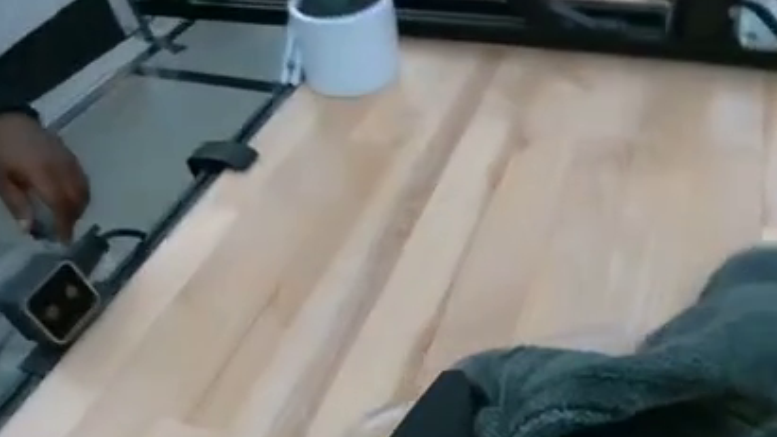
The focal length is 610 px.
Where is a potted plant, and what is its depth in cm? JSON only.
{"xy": [341, 2], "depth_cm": 54.8}
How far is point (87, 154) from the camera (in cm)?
207.9
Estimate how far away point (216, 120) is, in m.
2.130
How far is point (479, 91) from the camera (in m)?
0.570
